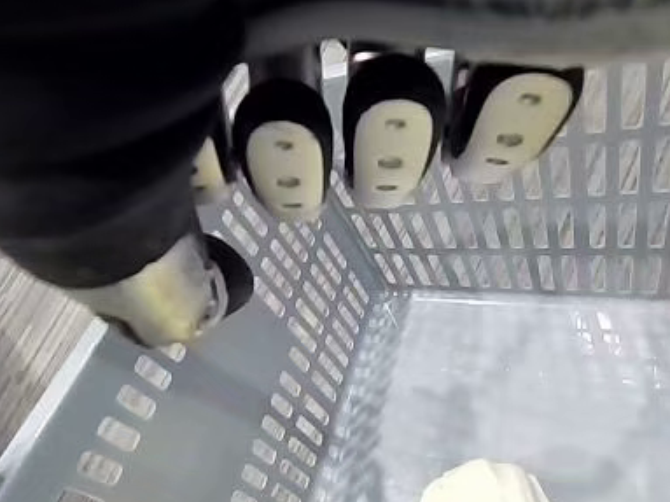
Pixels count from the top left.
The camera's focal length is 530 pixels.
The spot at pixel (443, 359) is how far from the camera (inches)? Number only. 13.1
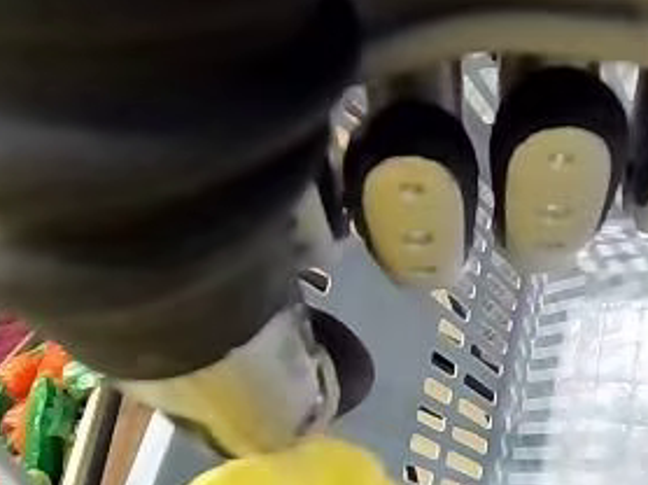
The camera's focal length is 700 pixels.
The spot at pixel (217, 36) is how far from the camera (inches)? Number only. 2.1
